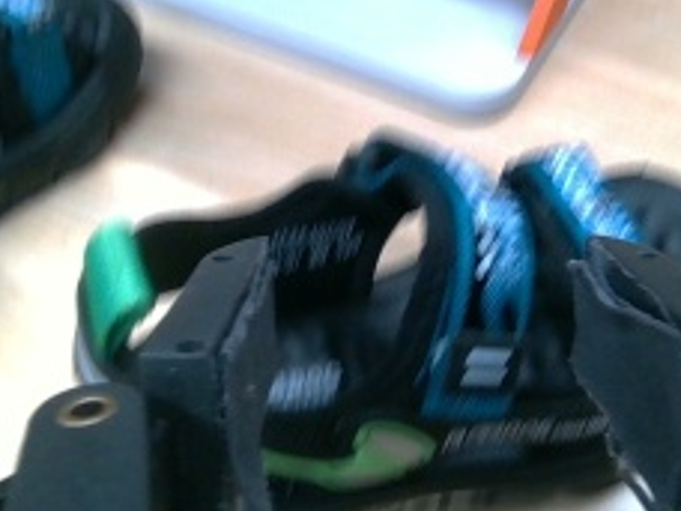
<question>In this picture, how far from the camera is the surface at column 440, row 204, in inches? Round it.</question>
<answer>Approximately 5 in</answer>
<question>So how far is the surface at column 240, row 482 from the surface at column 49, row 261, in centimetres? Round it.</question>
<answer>Approximately 19 cm</answer>
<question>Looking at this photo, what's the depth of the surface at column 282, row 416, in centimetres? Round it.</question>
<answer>Approximately 13 cm</answer>
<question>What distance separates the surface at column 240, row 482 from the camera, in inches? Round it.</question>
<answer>Approximately 3 in</answer>
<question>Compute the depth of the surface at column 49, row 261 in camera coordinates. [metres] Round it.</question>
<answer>Approximately 0.24 m</answer>
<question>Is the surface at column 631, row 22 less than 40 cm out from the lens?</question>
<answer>Yes</answer>
